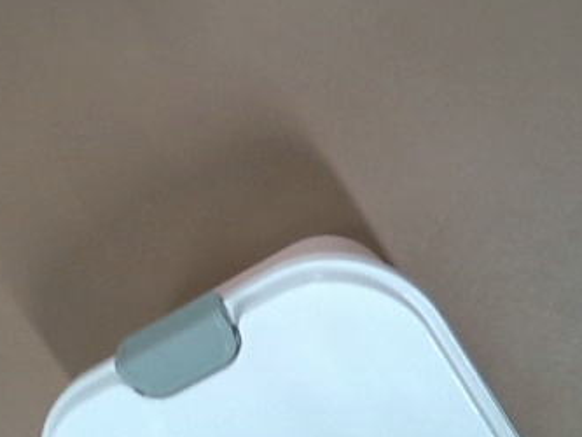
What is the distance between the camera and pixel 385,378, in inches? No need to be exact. 13
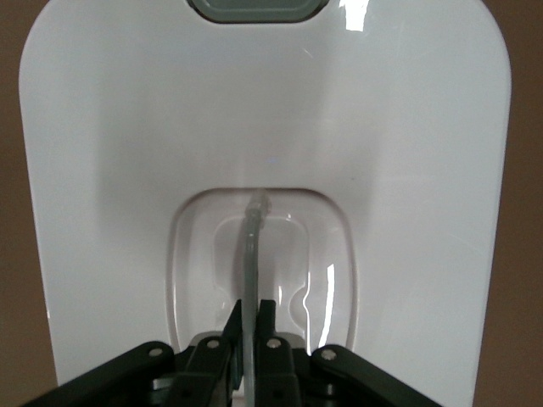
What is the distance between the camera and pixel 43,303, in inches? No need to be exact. 8
